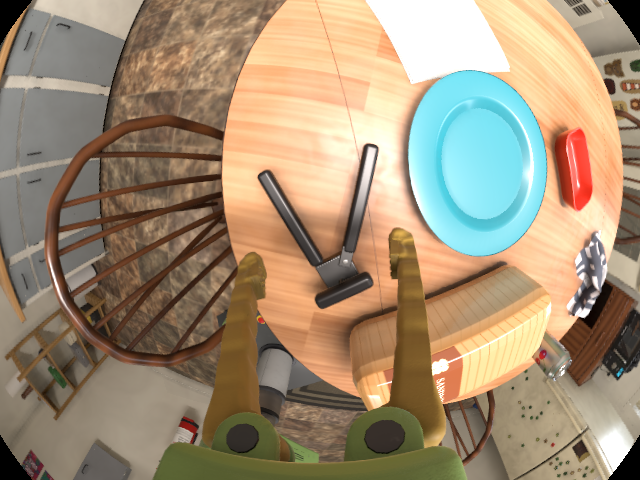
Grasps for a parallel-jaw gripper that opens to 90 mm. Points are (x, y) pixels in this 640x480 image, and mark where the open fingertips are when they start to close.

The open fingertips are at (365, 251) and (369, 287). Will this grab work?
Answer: Yes

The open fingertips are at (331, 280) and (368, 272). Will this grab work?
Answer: No

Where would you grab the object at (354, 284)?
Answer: [[308, 291], [377, 267]]

